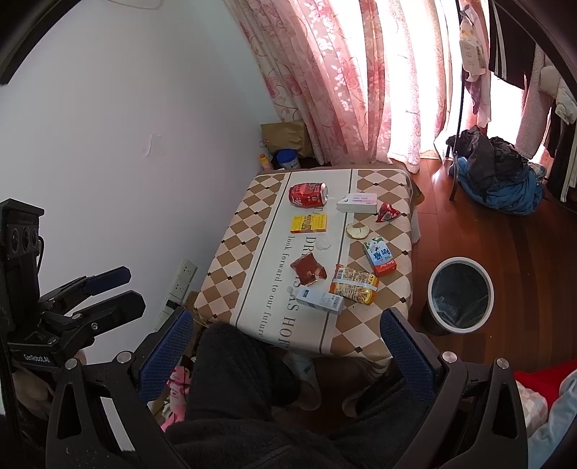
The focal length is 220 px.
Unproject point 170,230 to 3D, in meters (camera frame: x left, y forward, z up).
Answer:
(0.499, 0.859, 0.064)

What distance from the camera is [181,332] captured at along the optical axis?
0.309 ft

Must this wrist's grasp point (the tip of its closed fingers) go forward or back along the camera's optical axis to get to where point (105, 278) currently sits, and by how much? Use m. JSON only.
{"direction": "forward", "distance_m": 0.042}

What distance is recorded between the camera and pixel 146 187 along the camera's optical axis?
726mm

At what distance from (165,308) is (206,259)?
0.328m

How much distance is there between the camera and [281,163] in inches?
53.61

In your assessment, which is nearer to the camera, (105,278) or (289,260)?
(105,278)

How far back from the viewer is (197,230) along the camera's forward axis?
99.9cm

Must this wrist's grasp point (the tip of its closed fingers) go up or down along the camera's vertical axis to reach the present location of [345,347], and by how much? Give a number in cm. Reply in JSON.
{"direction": "down", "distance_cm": 18.2}

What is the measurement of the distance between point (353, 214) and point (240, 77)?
1.158 metres

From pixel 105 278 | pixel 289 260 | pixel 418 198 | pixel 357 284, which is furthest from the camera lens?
pixel 418 198

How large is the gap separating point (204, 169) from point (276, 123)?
611 millimetres

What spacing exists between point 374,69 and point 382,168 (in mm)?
561

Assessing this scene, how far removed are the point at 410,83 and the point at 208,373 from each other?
1341 millimetres

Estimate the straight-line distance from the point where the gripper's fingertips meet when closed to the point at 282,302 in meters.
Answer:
0.420

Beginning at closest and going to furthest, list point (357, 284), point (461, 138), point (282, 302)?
point (357, 284) → point (282, 302) → point (461, 138)

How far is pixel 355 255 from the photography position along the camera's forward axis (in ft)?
1.763

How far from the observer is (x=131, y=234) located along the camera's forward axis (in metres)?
0.691

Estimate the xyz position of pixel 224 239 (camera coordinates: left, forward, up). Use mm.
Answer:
(210, 725, 20)

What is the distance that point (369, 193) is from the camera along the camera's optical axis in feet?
1.910

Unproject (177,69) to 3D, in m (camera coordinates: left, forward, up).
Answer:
(0.513, 0.698, 0.826)

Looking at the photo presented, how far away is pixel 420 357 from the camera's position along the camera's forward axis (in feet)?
0.220

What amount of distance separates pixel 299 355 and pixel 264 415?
1.352 feet

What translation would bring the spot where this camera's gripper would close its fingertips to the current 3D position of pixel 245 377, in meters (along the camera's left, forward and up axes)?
(0.092, 0.286, -0.248)

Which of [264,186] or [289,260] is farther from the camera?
[264,186]

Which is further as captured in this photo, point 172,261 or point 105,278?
point 172,261

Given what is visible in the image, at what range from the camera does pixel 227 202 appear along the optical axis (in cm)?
117.5
